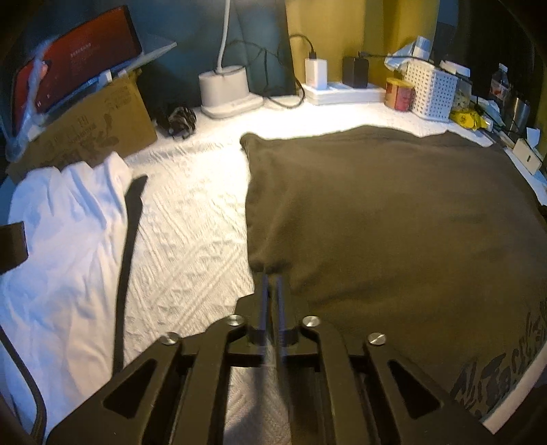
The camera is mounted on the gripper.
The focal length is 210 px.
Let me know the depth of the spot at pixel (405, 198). Its depth is about 17.7 centimeters.
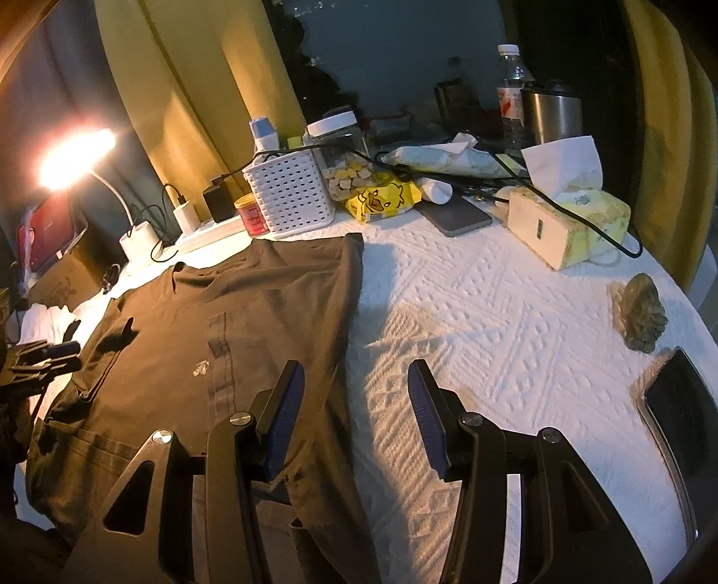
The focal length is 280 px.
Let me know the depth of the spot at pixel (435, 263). Its depth is about 25.7 centimeters.
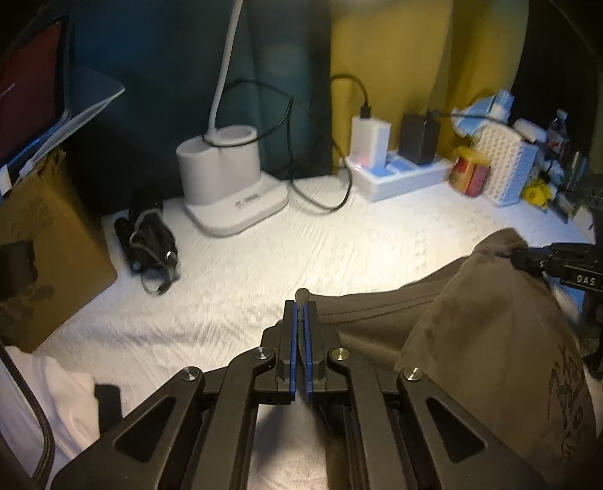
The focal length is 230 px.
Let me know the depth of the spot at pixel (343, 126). Its depth is about 24.8 centimeters.
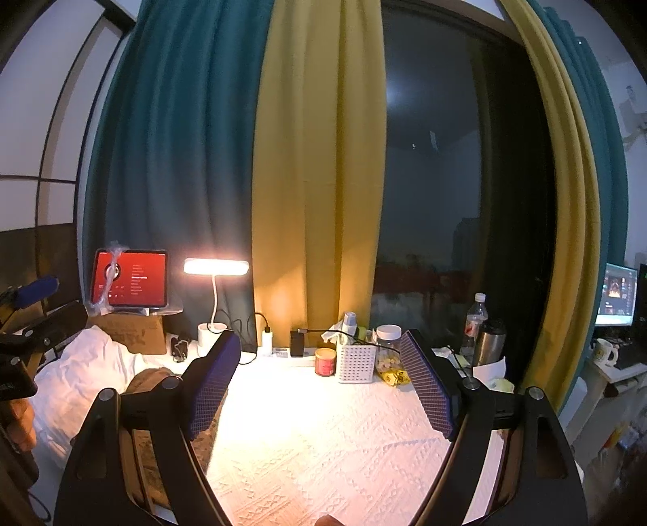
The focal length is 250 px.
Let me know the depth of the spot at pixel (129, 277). Its depth is about 54.3 centimeters.
